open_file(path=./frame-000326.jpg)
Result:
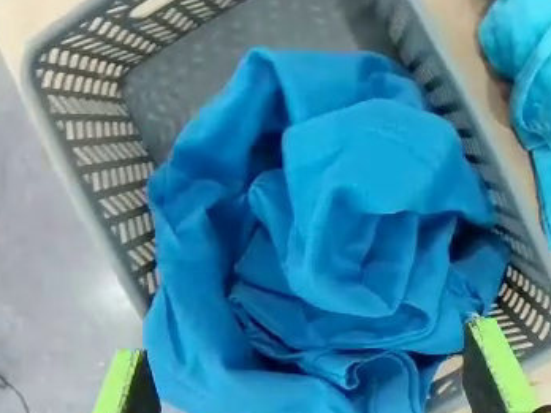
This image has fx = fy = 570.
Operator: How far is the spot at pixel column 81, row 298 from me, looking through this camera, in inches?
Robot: about 57.1 inches
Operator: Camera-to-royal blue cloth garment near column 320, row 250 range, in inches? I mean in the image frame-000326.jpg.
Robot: about 10.4 inches
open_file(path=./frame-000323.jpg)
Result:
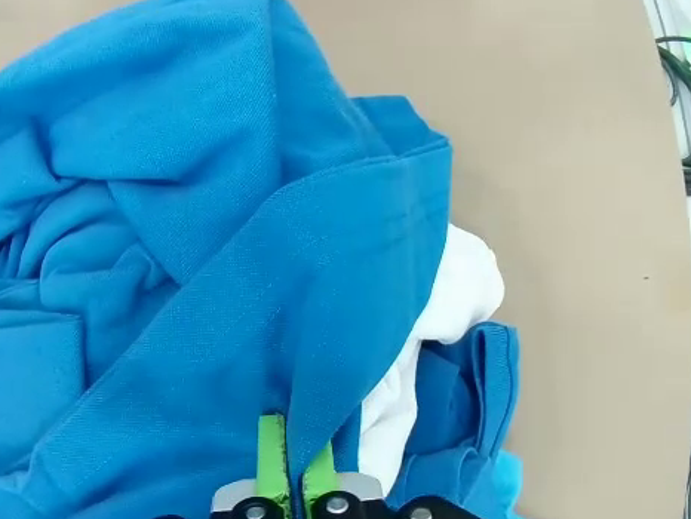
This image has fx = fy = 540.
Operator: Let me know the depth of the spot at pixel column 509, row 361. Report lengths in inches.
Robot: about 9.1 inches
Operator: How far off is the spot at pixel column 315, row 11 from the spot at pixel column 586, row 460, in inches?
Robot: about 13.5 inches
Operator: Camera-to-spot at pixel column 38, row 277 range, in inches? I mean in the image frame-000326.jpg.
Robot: about 57.7 inches
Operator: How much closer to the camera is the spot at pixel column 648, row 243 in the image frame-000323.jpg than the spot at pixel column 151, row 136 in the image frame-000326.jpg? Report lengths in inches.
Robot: 3.6 inches
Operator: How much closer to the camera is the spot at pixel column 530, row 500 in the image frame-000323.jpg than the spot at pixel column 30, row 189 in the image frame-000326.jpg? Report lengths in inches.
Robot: 44.4 inches
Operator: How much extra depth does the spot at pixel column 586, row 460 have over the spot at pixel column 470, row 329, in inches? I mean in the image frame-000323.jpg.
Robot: about 3.2 inches
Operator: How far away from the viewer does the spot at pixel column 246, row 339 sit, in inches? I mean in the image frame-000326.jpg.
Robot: about 13.3 inches
